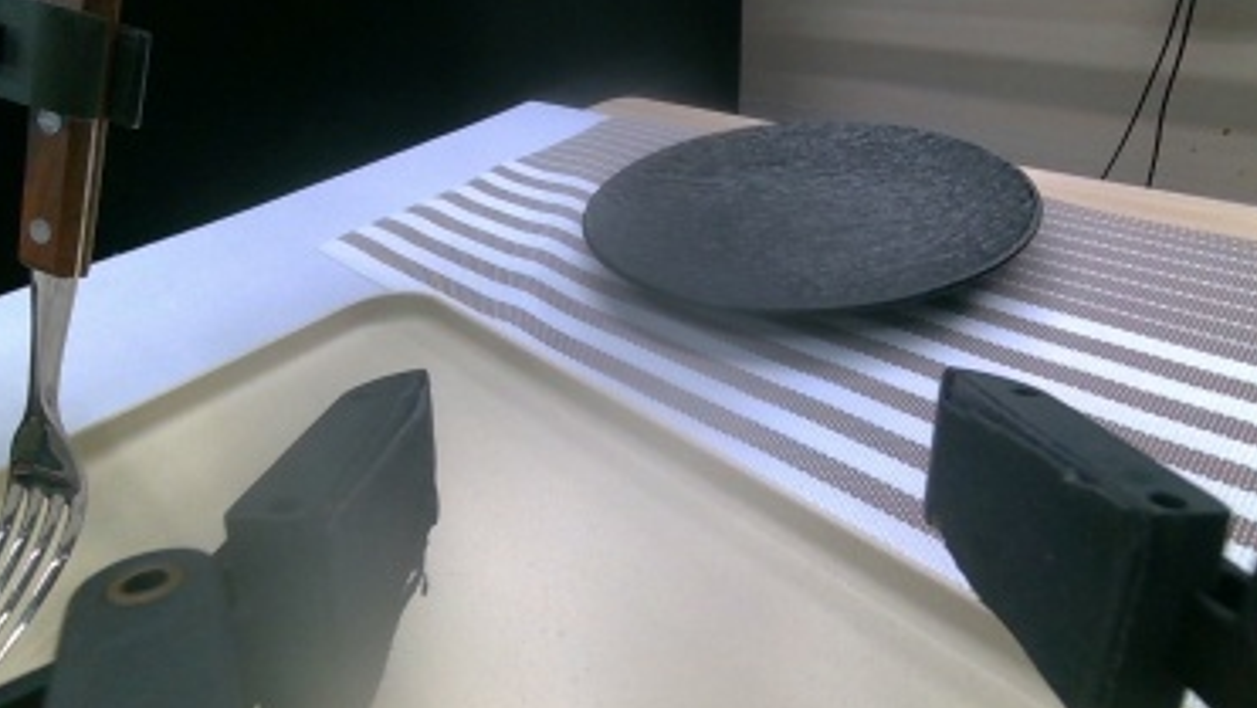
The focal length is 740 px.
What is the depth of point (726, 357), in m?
0.290
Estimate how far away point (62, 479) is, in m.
0.202
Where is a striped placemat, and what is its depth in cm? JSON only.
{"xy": [1163, 323], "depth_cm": 27.5}
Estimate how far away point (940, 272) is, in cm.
28.8
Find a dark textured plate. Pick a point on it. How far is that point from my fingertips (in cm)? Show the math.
Where the fingertips would meet: pixel (673, 411), depth ≈ 11.2 cm
Dark textured plate: pixel (794, 218), depth ≈ 36.8 cm
Forward = object depth − fingertip depth = 36.8 − 11.2 = 25.6 cm
Right of the fingertips ≈ 8.1 cm
Down from the fingertips ≈ -8.1 cm
Total distance = √(forward² + right² + down²) = √(25.6² + 8.1² + (-8.1)²) = 28.0 cm
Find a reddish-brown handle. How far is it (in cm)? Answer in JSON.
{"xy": [69, 204], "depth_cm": 17.0}
